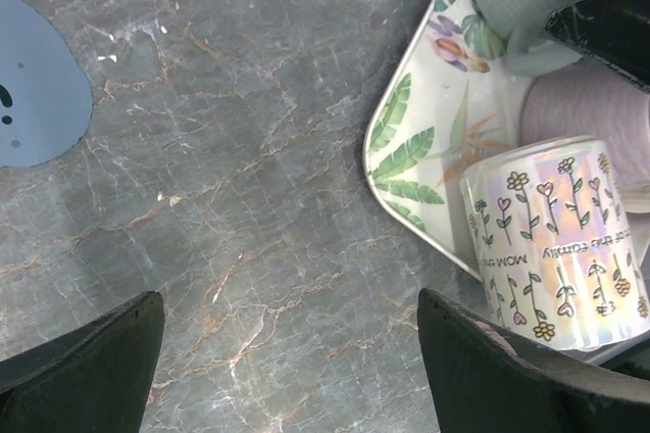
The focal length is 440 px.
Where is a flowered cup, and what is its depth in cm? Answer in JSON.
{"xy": [546, 217], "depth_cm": 24.7}
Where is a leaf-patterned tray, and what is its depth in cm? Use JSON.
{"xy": [444, 122], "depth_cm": 31.2}
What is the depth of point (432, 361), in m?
0.132
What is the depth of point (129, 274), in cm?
23.5
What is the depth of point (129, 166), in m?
0.232
